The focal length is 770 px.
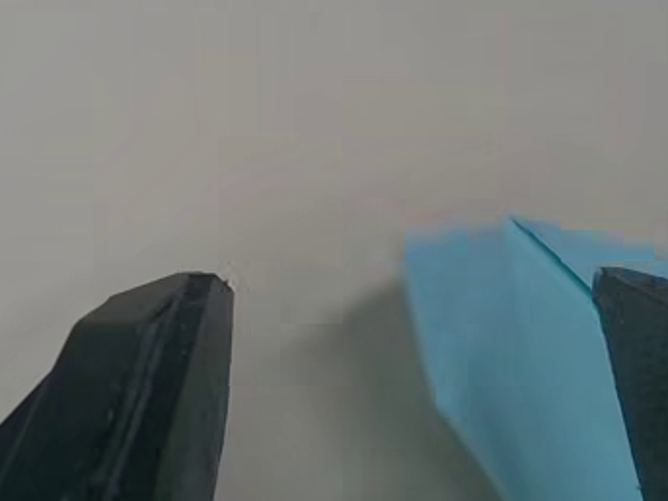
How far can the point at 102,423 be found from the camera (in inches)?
2.44

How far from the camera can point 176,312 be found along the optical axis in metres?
0.077

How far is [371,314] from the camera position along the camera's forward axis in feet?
0.528

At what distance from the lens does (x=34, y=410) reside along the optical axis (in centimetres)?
6.5

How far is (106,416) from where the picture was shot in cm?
6.3

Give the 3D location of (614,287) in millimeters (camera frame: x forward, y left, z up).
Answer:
(95, -35, -5)

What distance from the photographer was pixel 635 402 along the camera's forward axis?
88 mm

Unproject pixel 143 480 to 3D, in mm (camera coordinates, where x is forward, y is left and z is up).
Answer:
(59, 15, -18)

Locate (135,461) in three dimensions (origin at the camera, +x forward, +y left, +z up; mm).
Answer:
(60, 15, -16)

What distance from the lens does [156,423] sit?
0.209 ft

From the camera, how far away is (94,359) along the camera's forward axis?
0.226 ft

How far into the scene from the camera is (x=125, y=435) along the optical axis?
61 millimetres
